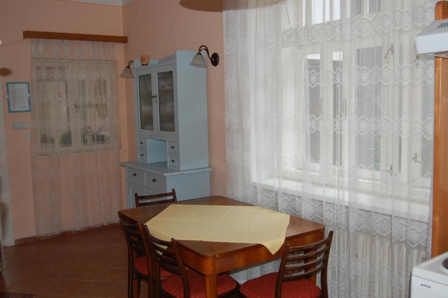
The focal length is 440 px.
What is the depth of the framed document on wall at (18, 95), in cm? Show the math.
Edge pixels: (18, 82), (18, 112)
Actual size ≈ 32.8 cm
Apparent size = 112 - 82 = 30 px
Distance from the camera = focal length * actual size / apparent size = 440 * 32.8 / 30 = 481.1 cm
